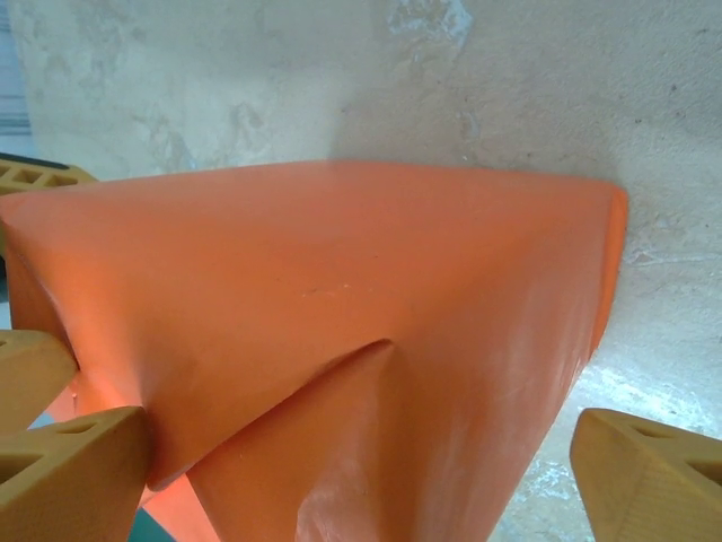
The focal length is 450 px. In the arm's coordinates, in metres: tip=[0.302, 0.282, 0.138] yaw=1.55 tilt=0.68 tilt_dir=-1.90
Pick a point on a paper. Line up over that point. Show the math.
Paper: at (339, 305)
Going straight down, the gripper lands at: (361, 428)
Offset right in the image ~ 0.007 m (measured parallel to the ground, though from here the point appears left of the landing spot)
Offset up in the image ~ 0.033 m
Image right, in the arm's axes = (cos(yaw), sin(yaw)) = (cos(1.55), sin(1.55)) = (0.021, 1.000)
Image up, in the arm's axes = (-sin(yaw), cos(yaw)) = (-1.000, 0.021)
Move = offset right * image right + offset up * image up = 0.007 * (0.021, 1.000) + 0.033 * (-1.000, 0.021) = (-0.033, 0.008) m
New position = tip + move = (0.302, 0.282) + (-0.033, 0.008) = (0.269, 0.290) m
Distance to move = sqrt((-0.033)**2 + 0.008**2) = 0.034 m
Lined up to begin with (within 0.02 m)? 0.034 >= 0.02, so no
